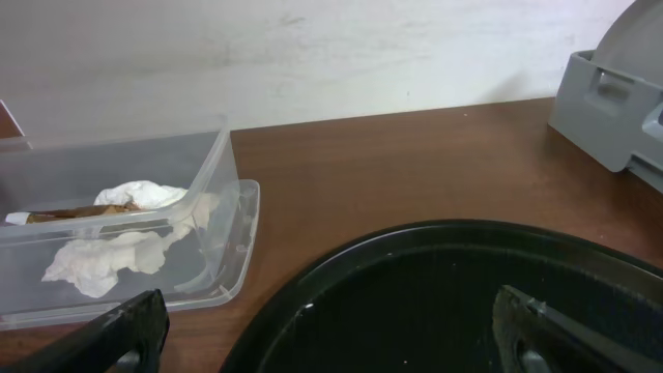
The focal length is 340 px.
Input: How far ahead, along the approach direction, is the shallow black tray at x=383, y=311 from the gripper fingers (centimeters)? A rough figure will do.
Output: 13 centimeters
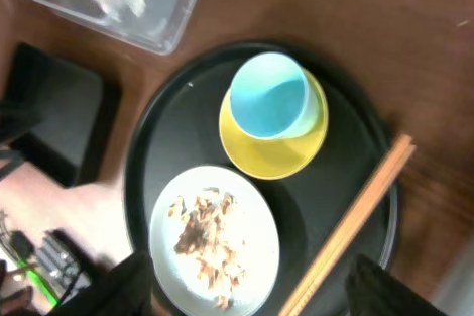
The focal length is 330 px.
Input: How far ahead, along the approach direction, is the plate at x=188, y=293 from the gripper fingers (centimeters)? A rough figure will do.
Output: 23 centimeters
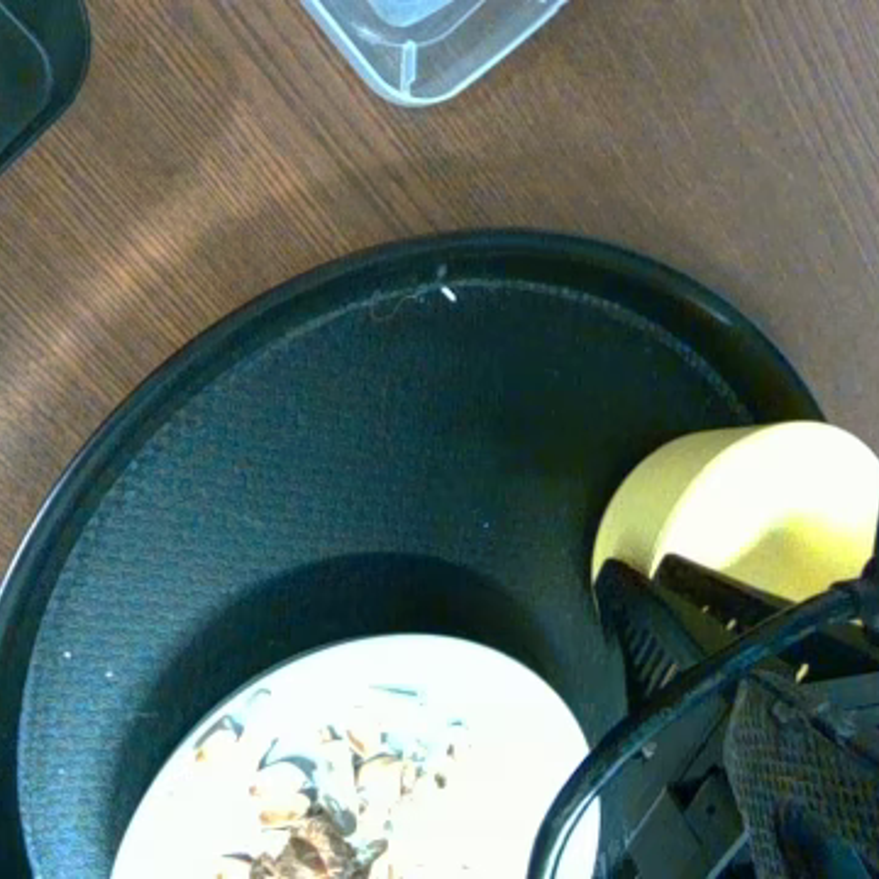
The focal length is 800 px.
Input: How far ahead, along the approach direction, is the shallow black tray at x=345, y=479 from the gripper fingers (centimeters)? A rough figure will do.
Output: 17 centimeters
